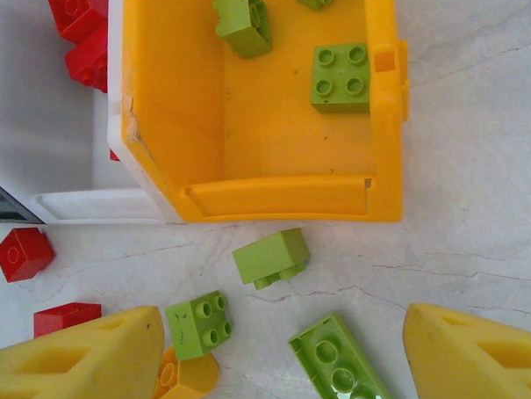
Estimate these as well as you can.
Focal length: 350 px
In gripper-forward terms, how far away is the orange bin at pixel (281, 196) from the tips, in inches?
3.3 in more.
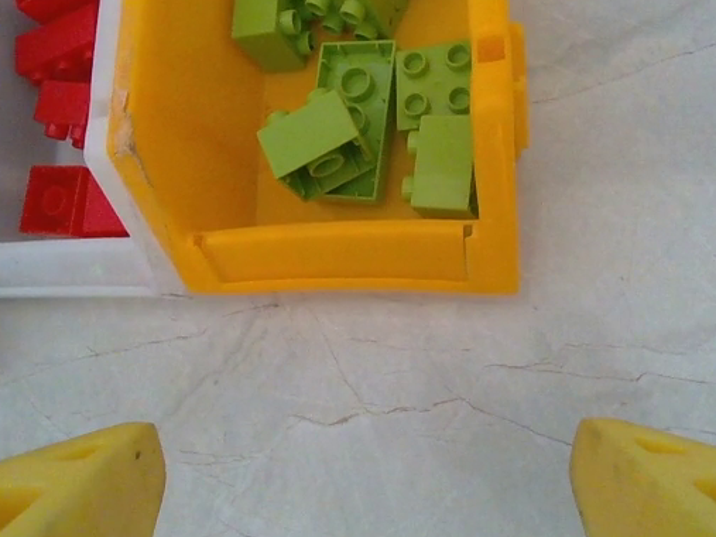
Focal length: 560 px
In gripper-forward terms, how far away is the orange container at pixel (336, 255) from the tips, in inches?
3.7 in more.
